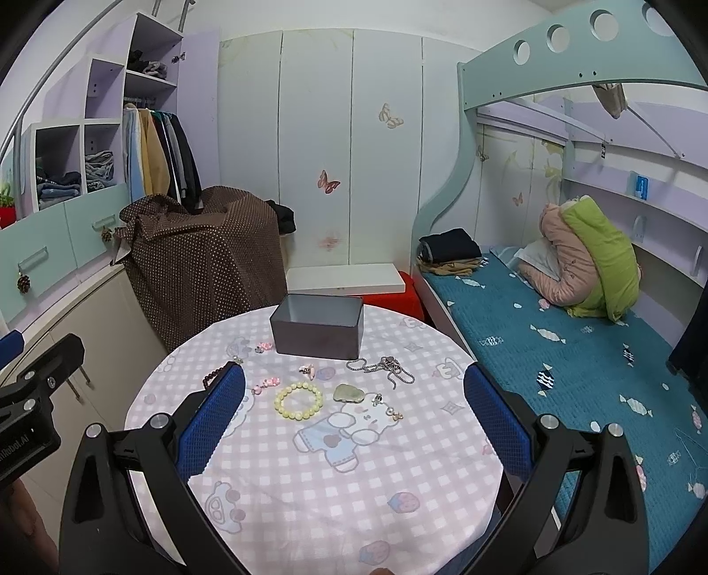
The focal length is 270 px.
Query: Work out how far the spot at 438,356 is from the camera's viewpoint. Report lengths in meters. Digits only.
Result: 0.433
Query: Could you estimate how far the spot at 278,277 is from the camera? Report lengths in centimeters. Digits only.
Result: 120.3
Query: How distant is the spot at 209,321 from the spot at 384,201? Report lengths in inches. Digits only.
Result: 43.7
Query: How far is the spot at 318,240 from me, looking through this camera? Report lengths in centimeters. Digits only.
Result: 157.3
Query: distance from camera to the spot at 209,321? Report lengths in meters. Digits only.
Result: 0.879
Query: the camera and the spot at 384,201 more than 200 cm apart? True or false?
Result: False.
